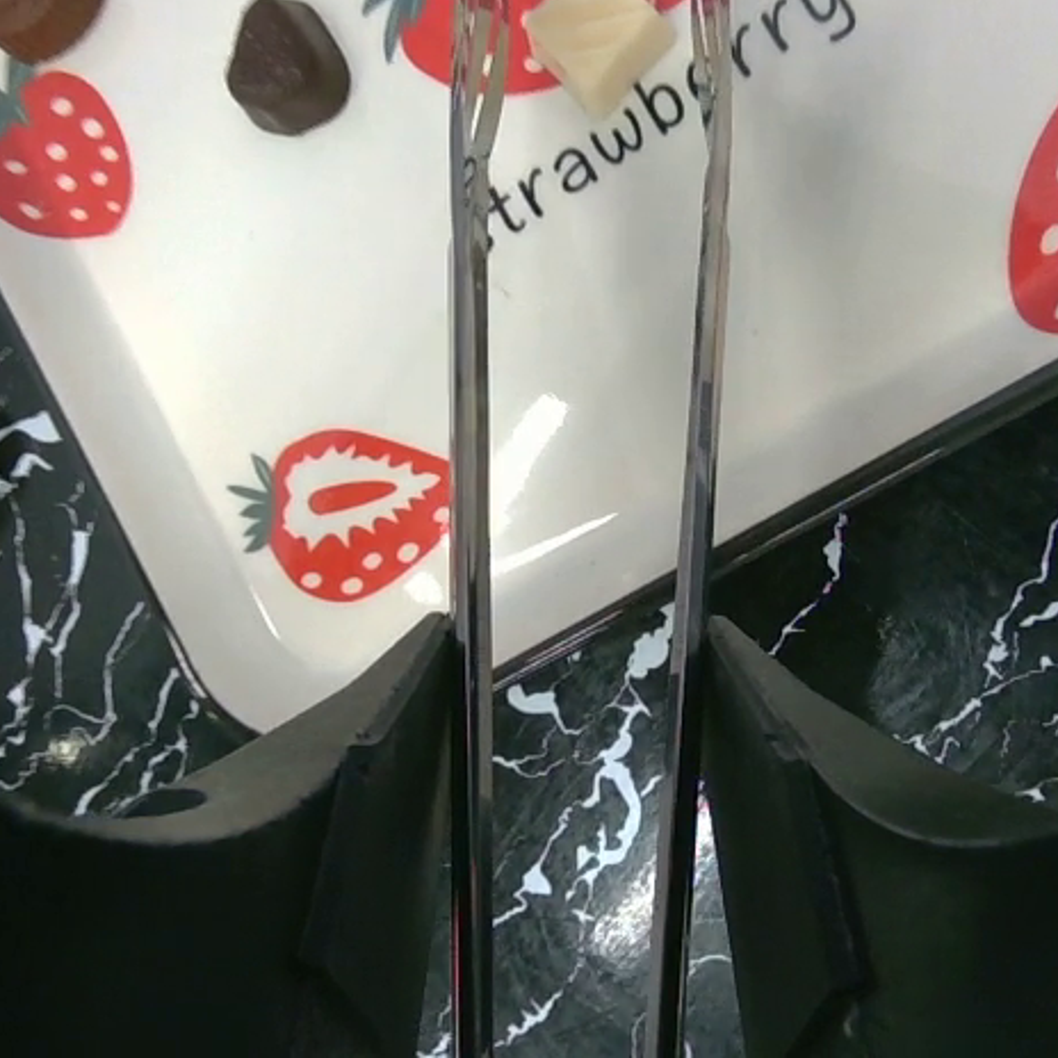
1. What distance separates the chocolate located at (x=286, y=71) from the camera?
224 millimeters
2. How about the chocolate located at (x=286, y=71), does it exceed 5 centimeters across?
no
